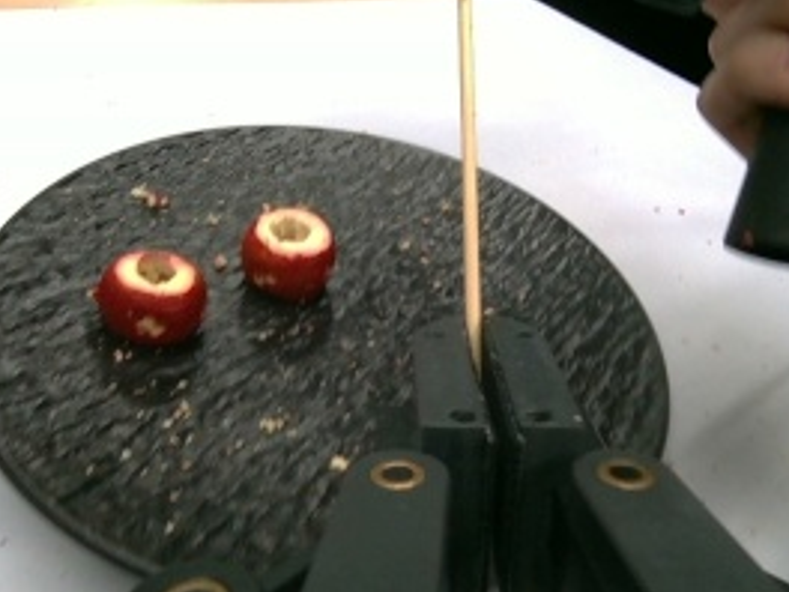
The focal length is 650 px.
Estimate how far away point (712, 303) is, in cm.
28.2
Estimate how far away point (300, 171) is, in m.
0.262
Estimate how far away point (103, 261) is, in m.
0.203
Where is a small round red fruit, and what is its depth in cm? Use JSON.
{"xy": [153, 288], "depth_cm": 17.8}
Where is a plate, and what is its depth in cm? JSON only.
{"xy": [171, 446], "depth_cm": 16.1}
